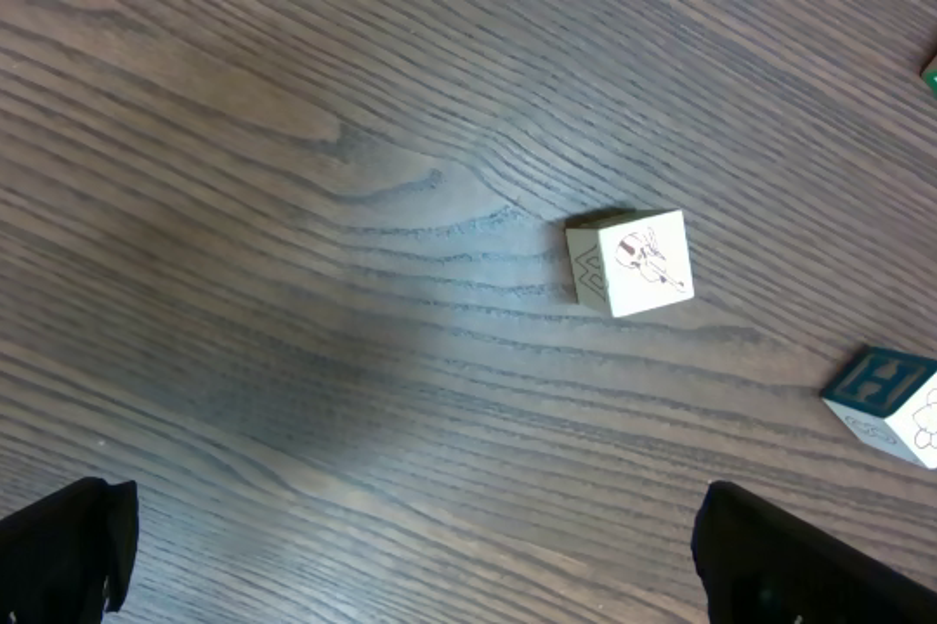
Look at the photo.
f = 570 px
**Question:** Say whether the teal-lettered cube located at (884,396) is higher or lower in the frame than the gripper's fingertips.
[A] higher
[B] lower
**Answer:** A

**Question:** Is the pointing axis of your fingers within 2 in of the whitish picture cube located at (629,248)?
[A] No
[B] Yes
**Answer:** A

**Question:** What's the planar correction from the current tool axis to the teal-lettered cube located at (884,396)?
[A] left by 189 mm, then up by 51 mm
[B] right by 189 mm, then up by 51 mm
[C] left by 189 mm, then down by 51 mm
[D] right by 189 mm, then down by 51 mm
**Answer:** D

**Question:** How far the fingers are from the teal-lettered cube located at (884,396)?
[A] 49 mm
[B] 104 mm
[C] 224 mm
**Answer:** C

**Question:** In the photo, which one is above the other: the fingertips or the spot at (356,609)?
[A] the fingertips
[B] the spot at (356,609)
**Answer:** A

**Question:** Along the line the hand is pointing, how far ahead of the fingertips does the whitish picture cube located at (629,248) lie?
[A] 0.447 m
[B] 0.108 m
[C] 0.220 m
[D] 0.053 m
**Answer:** B

